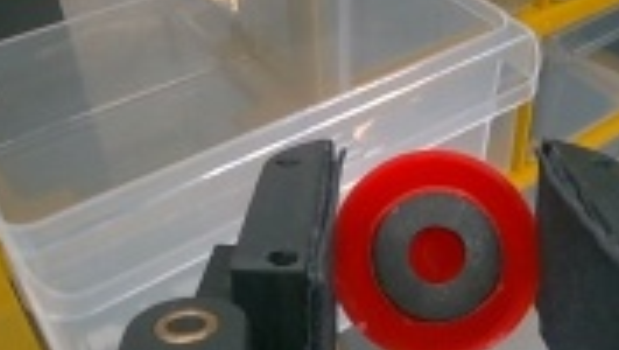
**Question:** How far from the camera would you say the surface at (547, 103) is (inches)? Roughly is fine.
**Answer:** About 15 inches.

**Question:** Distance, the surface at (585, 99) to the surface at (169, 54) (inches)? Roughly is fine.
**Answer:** About 11 inches.

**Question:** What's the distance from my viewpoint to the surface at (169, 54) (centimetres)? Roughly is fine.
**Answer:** About 21 centimetres.

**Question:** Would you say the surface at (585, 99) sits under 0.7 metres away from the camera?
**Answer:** Yes.

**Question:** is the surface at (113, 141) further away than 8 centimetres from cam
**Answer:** Yes.

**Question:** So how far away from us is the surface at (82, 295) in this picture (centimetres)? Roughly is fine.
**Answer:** About 13 centimetres.

